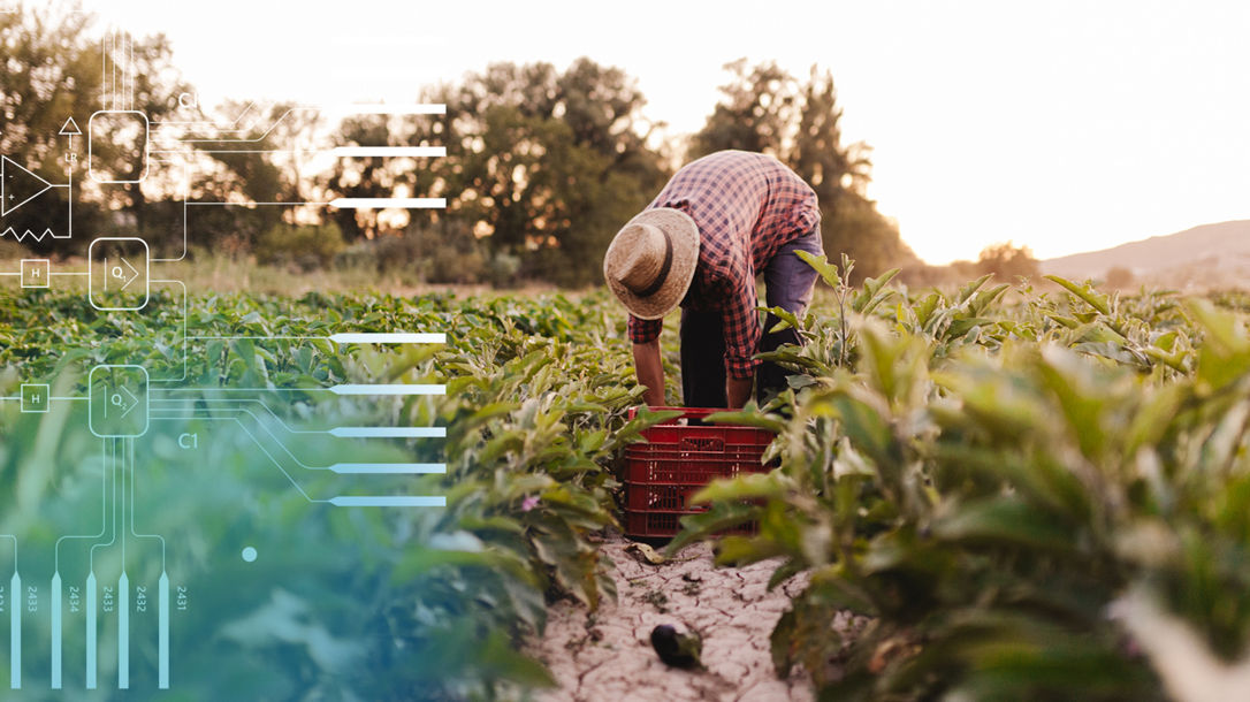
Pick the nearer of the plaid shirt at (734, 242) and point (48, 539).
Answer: Going with point (48, 539).
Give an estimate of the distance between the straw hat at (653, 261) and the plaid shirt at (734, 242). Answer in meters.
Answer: I get 0.36m.
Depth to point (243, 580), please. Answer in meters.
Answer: The camera is 1.75m from point (243, 580).
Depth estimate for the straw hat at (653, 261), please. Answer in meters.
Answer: Its depth is about 2.97m.
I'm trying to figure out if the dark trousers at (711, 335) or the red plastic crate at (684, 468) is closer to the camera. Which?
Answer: the red plastic crate
